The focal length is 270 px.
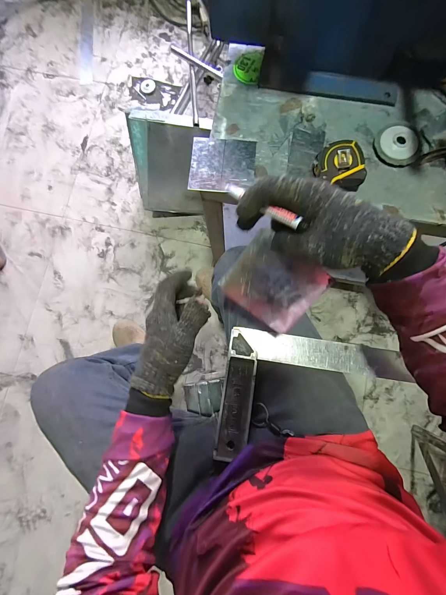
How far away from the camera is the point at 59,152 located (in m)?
1.041

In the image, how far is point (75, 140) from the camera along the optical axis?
1.050 metres

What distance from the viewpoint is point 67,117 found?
1060mm

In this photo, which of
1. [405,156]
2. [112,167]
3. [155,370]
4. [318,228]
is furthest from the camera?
[112,167]

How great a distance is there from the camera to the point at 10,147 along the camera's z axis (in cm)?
104.3

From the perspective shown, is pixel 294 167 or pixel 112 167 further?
pixel 112 167

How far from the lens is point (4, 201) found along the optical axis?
1.025 meters

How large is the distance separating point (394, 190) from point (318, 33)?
280 millimetres

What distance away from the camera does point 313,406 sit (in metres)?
0.388

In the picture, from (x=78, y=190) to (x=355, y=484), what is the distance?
3.843 ft

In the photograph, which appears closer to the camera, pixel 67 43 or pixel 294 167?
pixel 294 167

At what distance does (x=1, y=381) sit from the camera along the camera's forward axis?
939mm

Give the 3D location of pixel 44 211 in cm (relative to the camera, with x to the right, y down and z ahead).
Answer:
(-66.7, -32.1, 101.6)

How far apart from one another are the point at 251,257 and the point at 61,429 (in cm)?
37.3

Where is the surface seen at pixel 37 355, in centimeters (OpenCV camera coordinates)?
(-65.7, 20.6, 96.3)

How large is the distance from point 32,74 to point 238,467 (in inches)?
60.20

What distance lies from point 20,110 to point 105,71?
36.3cm

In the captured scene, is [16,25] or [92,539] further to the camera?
[16,25]

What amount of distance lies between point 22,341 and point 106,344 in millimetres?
288

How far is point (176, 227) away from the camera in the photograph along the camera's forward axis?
1.018m

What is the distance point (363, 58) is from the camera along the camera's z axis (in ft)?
1.498

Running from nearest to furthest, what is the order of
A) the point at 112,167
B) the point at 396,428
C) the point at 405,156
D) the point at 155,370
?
the point at 155,370 → the point at 405,156 → the point at 396,428 → the point at 112,167

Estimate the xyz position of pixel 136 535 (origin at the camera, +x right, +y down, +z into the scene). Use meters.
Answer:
(-0.094, 0.259, 0.296)
